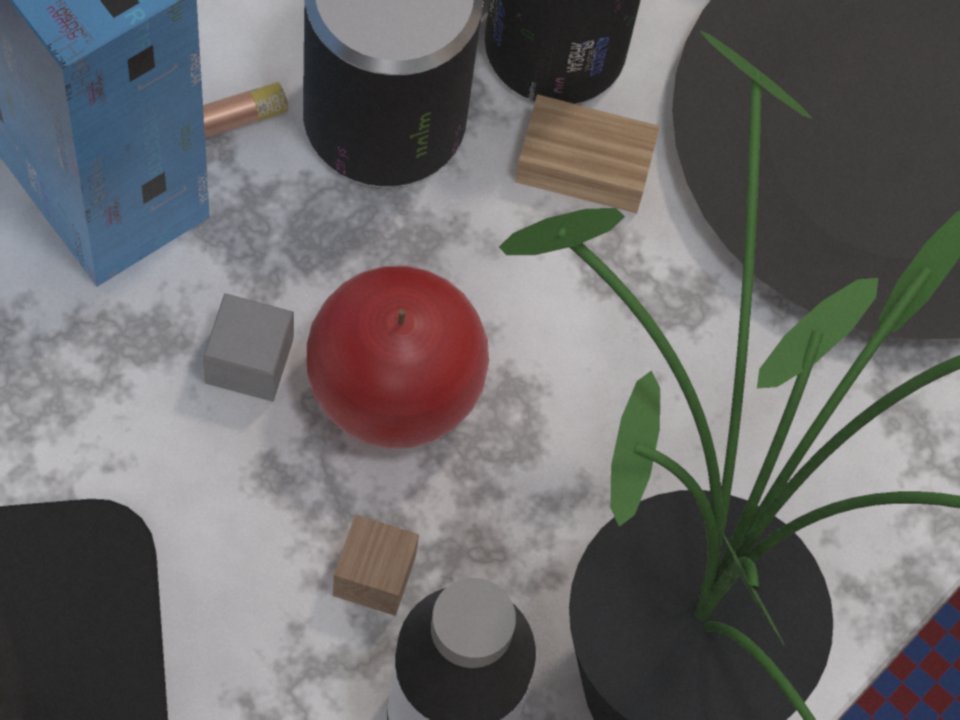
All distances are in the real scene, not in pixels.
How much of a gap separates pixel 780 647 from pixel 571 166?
25.9 centimetres

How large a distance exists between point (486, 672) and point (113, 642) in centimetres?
18.6

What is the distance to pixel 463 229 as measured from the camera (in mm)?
1134

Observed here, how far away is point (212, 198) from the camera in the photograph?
113.2 centimetres

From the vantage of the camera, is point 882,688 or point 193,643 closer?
point 193,643

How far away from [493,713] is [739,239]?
0.911 ft

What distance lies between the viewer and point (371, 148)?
110.2cm

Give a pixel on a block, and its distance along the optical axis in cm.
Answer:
(587,154), 112.9 cm

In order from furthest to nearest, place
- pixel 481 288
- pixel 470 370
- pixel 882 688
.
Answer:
pixel 882 688 → pixel 481 288 → pixel 470 370

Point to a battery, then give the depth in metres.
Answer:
[244, 108], 1.135 metres

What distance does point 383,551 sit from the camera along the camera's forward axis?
1.043 meters

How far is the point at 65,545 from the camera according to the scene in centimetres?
105.3

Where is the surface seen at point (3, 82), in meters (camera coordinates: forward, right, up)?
(1.036, -0.194, 0.113)

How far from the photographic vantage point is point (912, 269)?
0.886 meters

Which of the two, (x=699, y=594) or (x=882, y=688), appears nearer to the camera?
(x=699, y=594)

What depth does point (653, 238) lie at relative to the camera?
3.738ft

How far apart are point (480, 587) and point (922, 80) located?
0.389 metres

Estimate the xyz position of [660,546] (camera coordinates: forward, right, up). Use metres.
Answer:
(0.984, 0.070, -0.072)

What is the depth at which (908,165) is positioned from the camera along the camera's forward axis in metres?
1.159
